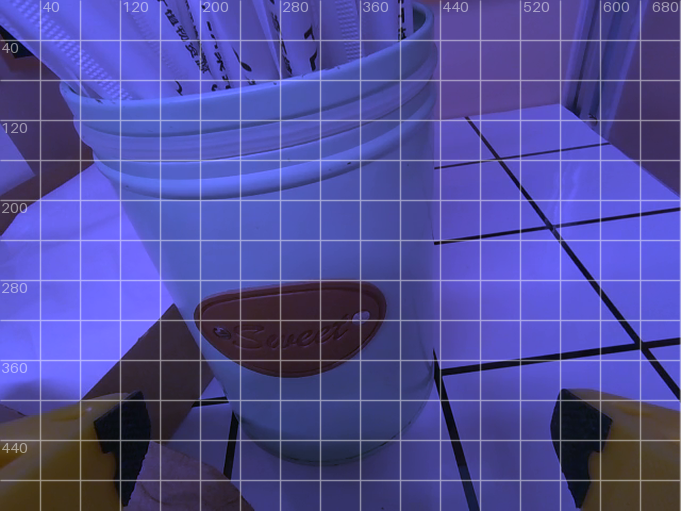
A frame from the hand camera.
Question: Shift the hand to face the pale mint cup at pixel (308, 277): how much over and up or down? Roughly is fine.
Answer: Move 11 millimetres left and 17 millimetres up to align with the pale mint cup at pixel (308, 277).

